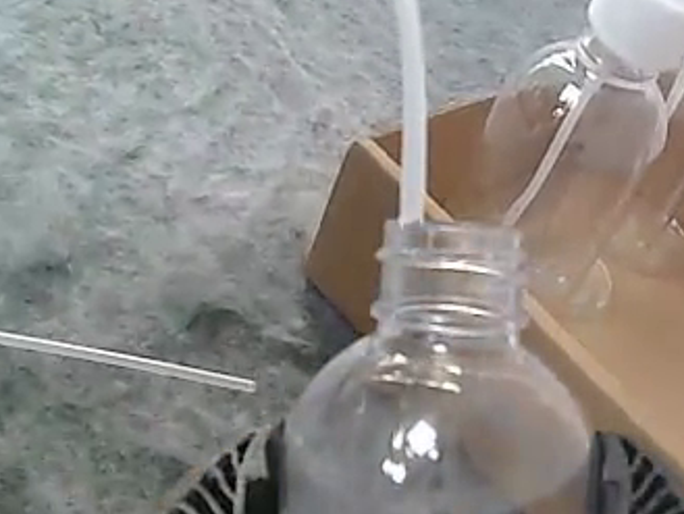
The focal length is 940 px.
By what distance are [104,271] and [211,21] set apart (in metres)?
0.119

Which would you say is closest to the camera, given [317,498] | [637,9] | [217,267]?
[317,498]

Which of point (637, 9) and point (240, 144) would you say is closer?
point (637, 9)

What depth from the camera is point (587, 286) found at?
28.9cm

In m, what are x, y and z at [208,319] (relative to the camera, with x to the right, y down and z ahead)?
(-0.034, 0.016, 0.249)

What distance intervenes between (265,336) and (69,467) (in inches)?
2.30

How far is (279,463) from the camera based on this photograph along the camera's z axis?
12.4cm

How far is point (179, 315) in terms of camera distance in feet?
0.813

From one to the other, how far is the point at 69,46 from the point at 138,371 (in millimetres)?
122

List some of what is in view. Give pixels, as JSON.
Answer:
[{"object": "clear bottle", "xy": [423, 471]}]

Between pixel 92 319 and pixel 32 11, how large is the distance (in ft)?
0.404

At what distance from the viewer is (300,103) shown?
315 millimetres

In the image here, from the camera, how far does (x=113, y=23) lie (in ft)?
1.044

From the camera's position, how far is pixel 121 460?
0.219 metres

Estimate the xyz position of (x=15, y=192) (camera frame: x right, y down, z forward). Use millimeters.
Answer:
(-86, -17, 261)

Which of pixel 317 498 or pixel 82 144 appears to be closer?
pixel 317 498

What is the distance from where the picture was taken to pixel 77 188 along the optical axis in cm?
26.8

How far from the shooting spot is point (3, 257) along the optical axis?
24.7 cm
